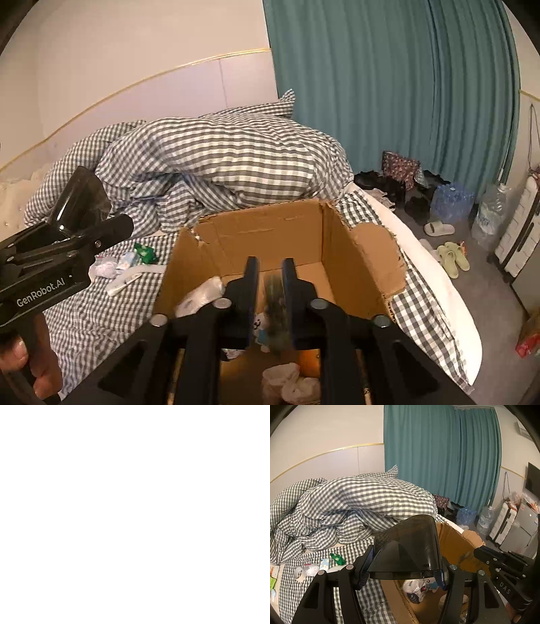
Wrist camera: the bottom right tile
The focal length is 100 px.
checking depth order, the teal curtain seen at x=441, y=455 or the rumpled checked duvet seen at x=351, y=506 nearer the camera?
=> The rumpled checked duvet is closer.
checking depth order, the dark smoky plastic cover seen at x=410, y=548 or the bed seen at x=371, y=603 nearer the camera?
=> The dark smoky plastic cover is closer.
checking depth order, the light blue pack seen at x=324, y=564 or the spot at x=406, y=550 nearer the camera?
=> The spot at x=406, y=550 is closer.
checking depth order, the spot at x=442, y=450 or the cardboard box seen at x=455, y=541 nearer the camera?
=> The cardboard box seen at x=455, y=541 is closer.
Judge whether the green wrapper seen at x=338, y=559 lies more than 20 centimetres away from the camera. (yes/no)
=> Yes.
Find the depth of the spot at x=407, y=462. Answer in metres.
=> Looks like 1.366 metres.
